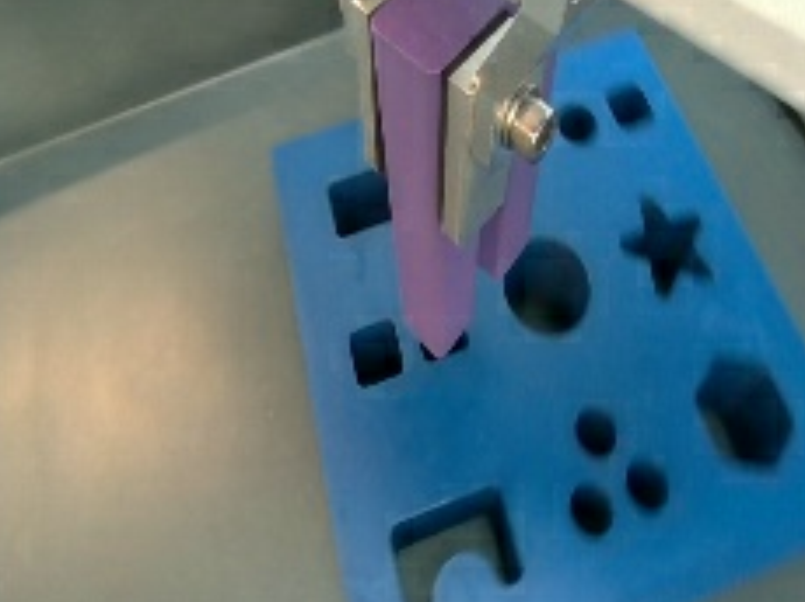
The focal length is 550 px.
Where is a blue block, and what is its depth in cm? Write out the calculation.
Pixel: (652, 432)
Edge pixels: (322, 450), (754, 258)
Apparent size = sqrt((754 - 322)**2 + (450 - 258)**2) = 473 px
Actual size ~ 22.8 cm
Depth = focal length * actual size / apparent size = 550 * 22.8 / 473 = 26.5 cm
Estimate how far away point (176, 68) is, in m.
0.390
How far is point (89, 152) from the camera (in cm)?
38.2
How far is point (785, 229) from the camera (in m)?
0.341
